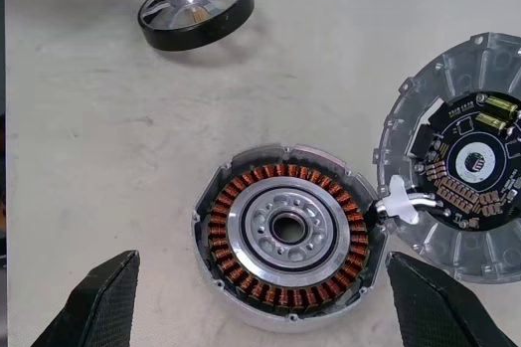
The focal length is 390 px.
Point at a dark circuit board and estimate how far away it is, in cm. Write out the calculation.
Position in the image: (478, 147)
Edge pixels: (476, 93), (476, 230)
Apparent size = 230 - 93 = 137 px
Physical size ~ 5.1 cm
Depth = focal length * physical size / apparent size = 390 * 5.1 / 137 = 14.5 cm
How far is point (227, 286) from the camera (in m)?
0.184
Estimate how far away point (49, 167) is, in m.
0.230
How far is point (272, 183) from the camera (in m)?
0.196
